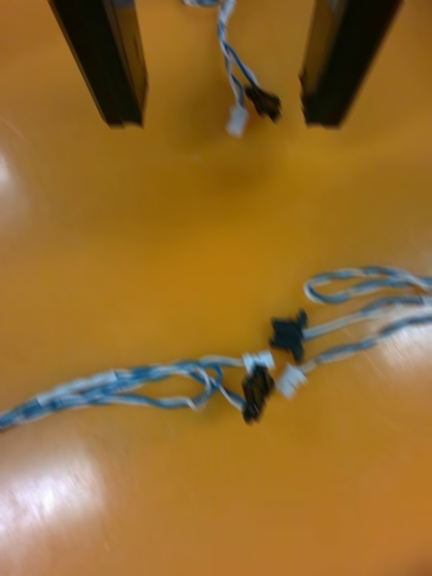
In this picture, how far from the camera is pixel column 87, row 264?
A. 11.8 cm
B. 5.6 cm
A
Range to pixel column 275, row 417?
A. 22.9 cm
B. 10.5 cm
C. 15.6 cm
B
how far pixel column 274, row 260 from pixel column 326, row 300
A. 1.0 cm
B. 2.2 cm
B
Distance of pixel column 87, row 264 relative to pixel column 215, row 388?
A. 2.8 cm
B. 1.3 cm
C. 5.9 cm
C
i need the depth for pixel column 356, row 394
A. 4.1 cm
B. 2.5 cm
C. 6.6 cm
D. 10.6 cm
D
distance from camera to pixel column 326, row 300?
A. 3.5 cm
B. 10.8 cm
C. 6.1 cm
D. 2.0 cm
B
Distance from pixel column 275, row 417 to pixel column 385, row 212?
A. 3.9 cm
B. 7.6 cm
B
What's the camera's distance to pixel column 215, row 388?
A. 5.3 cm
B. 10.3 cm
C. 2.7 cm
B
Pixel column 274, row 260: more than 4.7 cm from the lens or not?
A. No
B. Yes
B
